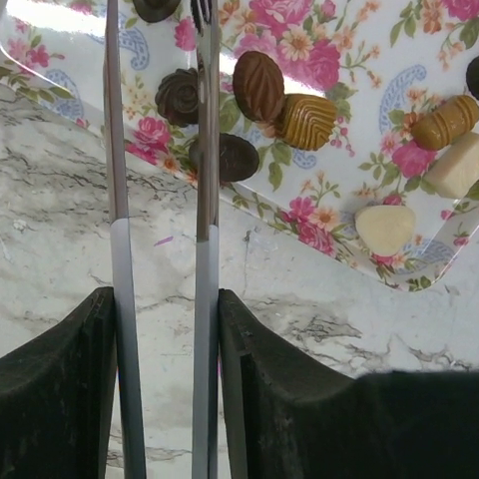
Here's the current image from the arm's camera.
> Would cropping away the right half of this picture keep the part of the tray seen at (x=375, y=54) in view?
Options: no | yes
no
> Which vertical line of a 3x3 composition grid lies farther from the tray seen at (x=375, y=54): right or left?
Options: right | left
left
